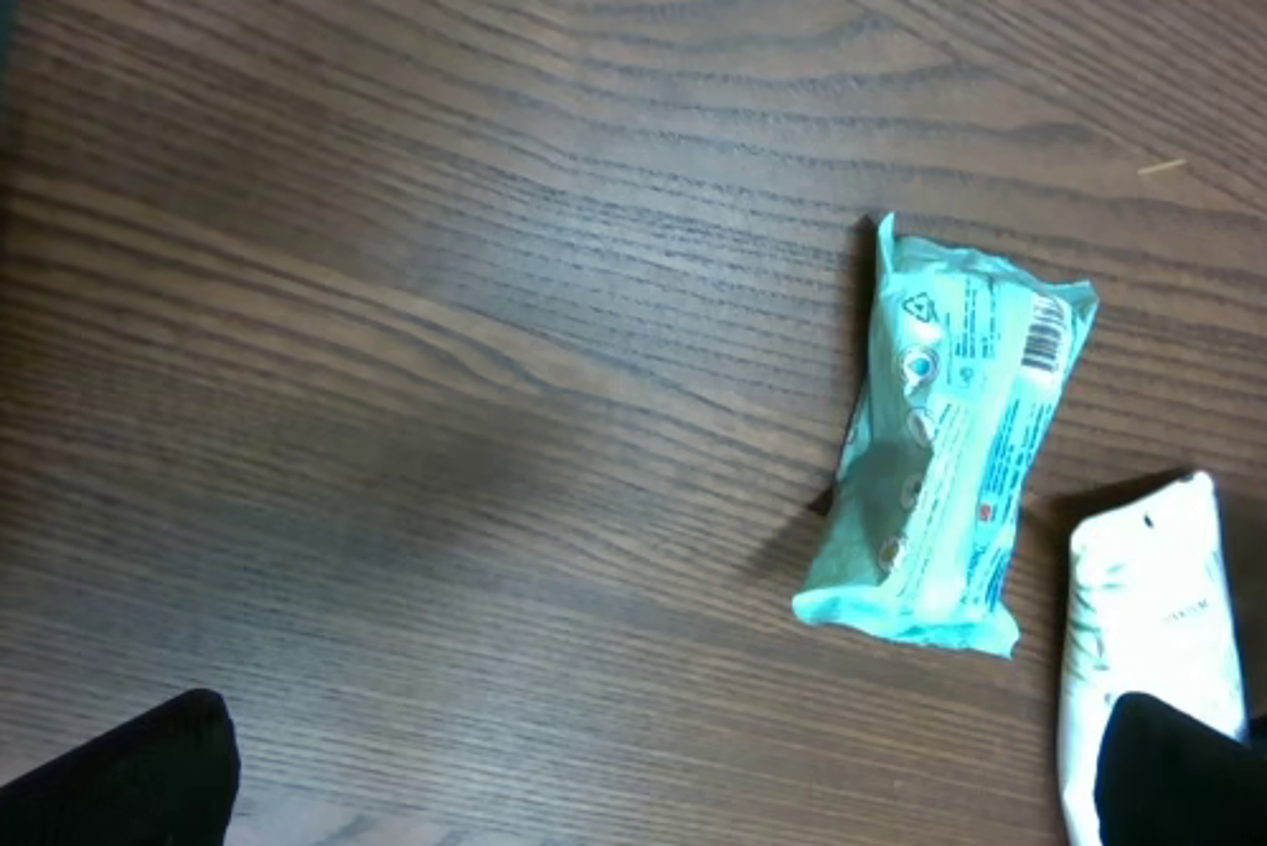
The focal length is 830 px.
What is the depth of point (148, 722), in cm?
8.2
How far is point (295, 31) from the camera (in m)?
0.209
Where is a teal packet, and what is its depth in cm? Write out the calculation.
Position in the image: (981, 331)
Edge pixels: (902, 641), (990, 255)
Size in the image = √((990 - 902)² + (641 - 255)²) = 396 px
True size ≈ 12.3 cm
Depth = focal length × true size / size in the image = 830 × 12.3 / 396 = 25.8 cm
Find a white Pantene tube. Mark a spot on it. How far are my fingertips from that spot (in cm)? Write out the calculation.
Where the fingertips would meet: pixel (645, 739), depth ≈ 9.5 cm
White Pantene tube: pixel (1148, 600), depth ≈ 28.6 cm
Ahead = object depth - fingertip depth = 28.6 - 9.5 = 19.1 cm
Right of the fingertips ≈ 17.4 cm
Down from the fingertips ≈ 2.0 cm
Distance = √(ahead² + right² + down²) = √(19.1² + 17.4² + 2.0²) = 25.9 cm
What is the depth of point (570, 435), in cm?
24.9
